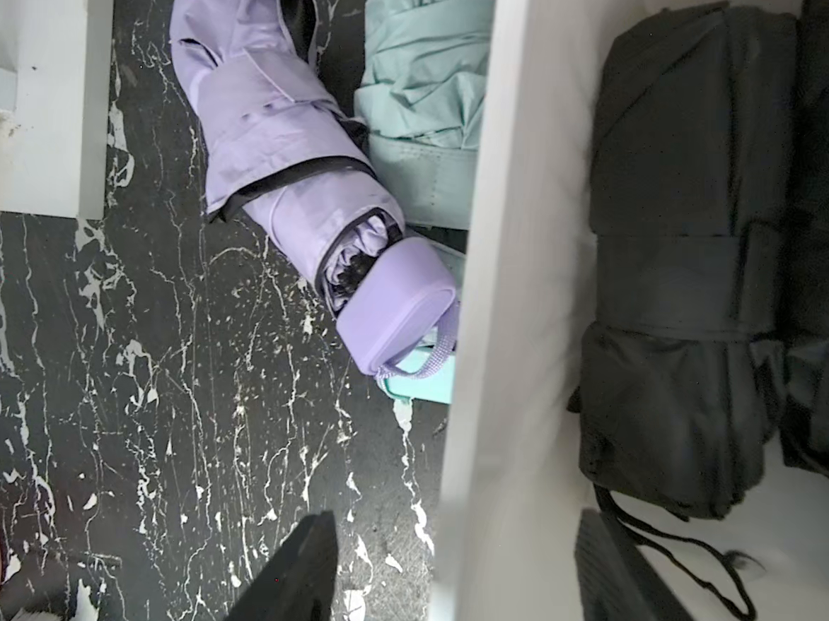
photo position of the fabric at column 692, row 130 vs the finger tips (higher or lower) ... higher
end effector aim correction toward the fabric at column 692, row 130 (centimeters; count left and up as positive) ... -7.2, +5.8
